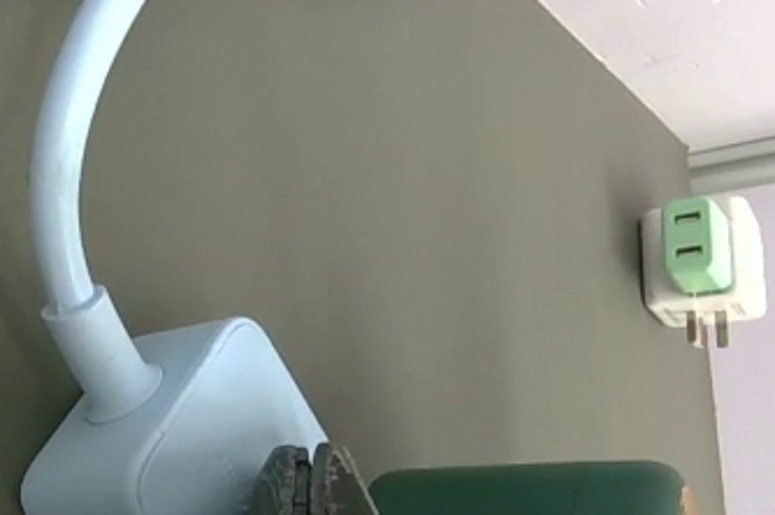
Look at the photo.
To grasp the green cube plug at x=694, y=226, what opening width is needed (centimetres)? 3 cm
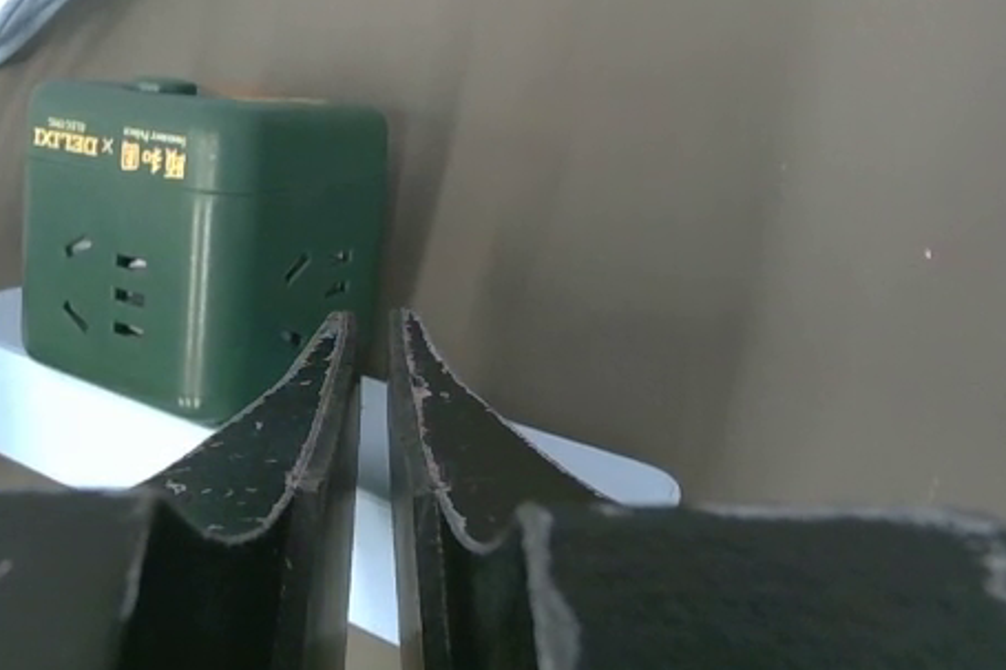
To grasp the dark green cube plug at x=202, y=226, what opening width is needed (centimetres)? 7 cm
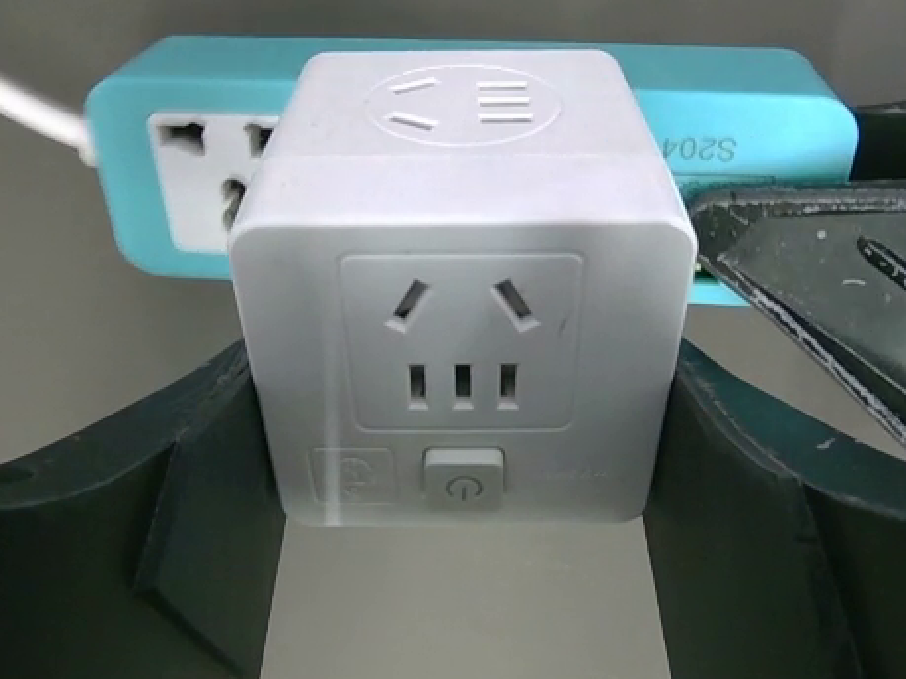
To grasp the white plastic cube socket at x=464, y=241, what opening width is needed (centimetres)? 6 cm
